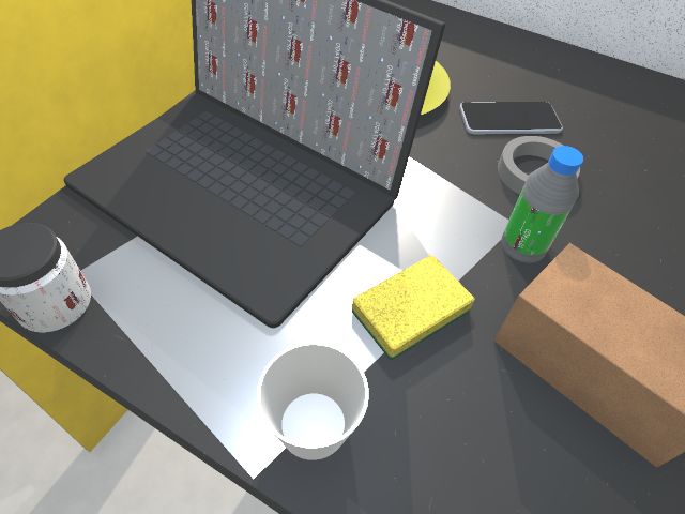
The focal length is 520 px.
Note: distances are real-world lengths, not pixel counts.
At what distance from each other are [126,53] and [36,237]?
0.503 meters

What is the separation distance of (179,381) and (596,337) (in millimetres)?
389

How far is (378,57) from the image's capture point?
1.870ft

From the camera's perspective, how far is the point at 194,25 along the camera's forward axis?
0.707m

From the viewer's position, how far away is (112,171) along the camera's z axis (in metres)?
0.666

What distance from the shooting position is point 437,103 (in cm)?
77.4

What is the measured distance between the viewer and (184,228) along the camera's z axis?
613mm

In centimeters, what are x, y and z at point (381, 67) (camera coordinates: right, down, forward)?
(4.3, -20.8, 57.4)

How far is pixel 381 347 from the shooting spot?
53.6 centimetres

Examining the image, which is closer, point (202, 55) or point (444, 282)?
point (444, 282)

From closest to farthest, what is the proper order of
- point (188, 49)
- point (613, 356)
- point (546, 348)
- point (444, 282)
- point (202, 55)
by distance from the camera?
point (613, 356), point (546, 348), point (444, 282), point (202, 55), point (188, 49)

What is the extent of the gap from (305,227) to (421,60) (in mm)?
225

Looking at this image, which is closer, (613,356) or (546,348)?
(613,356)

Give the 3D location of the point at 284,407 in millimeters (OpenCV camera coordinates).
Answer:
(-54, 140, 487)

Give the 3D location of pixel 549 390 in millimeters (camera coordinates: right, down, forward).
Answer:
(206, 133, 520)

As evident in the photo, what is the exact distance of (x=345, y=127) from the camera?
646 mm

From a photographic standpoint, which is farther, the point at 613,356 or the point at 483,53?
the point at 483,53

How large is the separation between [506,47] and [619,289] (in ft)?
1.899

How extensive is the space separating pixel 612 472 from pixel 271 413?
313mm

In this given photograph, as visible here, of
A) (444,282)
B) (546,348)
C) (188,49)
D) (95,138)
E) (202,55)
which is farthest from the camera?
(188,49)

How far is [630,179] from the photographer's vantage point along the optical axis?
717 millimetres

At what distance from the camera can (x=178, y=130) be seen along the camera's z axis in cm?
72.0

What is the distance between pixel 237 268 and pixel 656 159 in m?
0.609
